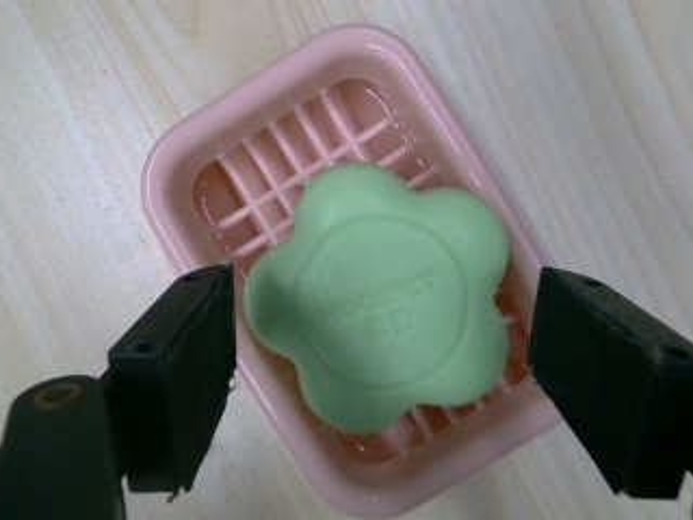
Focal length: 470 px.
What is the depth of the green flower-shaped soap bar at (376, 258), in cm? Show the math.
Actual size ≈ 6.1 cm
Opposite edges: (376, 167), (376, 427)
Size in pixels = 427 − 167 = 260 px
Distance from the camera = focal length × actual size ÷ size in pixels = 470 × 6.1 ÷ 260 = 11.0 cm
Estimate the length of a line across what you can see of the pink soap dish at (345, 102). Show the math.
Actual size ≈ 12.1 cm
Opposite edges: (249, 80), (482, 466)
Size in pixels = √((482 − 249)² + (466 − 80)²) = 451 px
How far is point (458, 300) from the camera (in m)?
0.105
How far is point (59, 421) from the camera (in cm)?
6.1
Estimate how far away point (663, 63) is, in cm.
15.1
